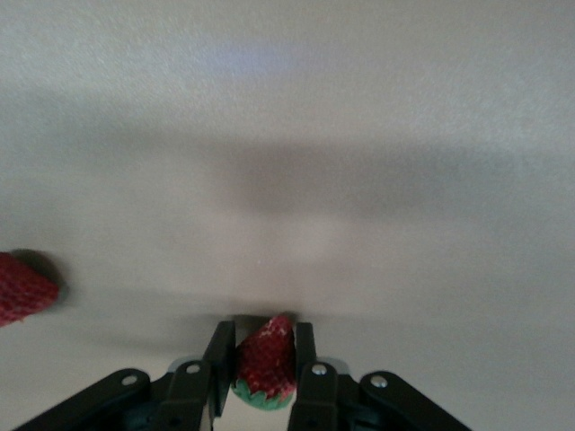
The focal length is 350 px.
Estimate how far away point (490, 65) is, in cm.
13.4
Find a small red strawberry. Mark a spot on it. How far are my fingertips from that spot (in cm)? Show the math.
Where the fingertips would meet: at (266, 343), depth: about 16.4 cm
Small red strawberry: at (265, 358), depth: about 13.9 cm
Forward = object depth - fingertip depth = 13.9 - 16.4 = -2.5 cm
Right of the fingertips: about 0.1 cm
Down from the fingertips: about -0.3 cm
Total distance = sqrt(forward^2 + right^2 + down^2) = sqrt((-2.5)^2 + 0.1^2 + (-0.3)^2) = 2.5 cm
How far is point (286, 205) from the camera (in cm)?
14.6
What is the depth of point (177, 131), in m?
0.138
